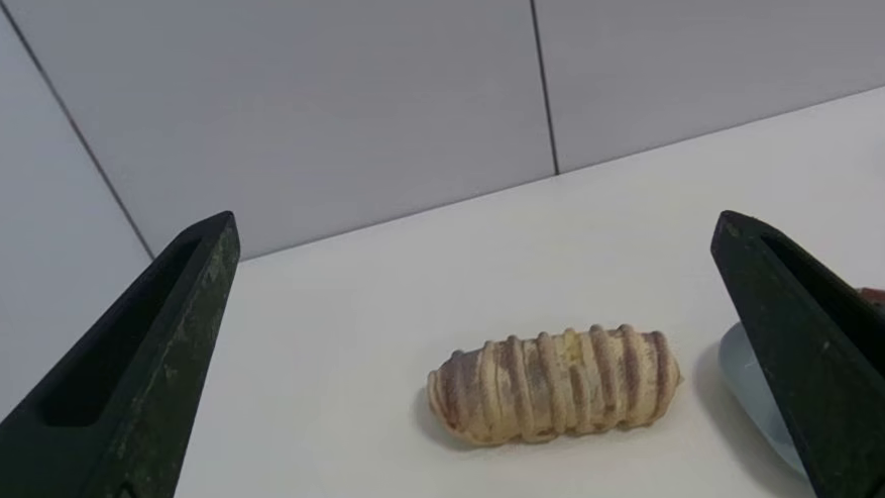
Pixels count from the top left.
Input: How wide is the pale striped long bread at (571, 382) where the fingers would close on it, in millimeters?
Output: Something like 59 millimeters.
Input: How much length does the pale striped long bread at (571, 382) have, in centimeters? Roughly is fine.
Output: Looks like 15 centimeters.
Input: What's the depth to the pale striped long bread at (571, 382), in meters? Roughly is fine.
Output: Looks like 0.38 meters.
